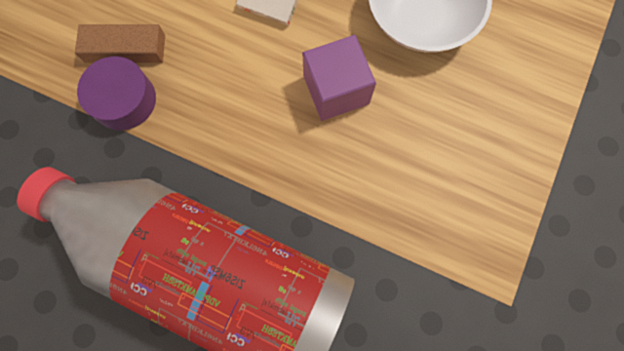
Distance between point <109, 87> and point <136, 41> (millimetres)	39 mm
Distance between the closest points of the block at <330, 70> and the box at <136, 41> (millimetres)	103 mm
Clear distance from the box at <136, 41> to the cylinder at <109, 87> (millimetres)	6 mm
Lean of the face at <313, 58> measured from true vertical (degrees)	89 degrees
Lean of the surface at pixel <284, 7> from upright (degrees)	73 degrees
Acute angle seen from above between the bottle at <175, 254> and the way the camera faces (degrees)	64 degrees
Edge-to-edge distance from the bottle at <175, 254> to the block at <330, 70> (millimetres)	89 mm
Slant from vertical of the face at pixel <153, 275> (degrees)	75 degrees
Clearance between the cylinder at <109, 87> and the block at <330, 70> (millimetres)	106 mm
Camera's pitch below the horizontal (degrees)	77 degrees
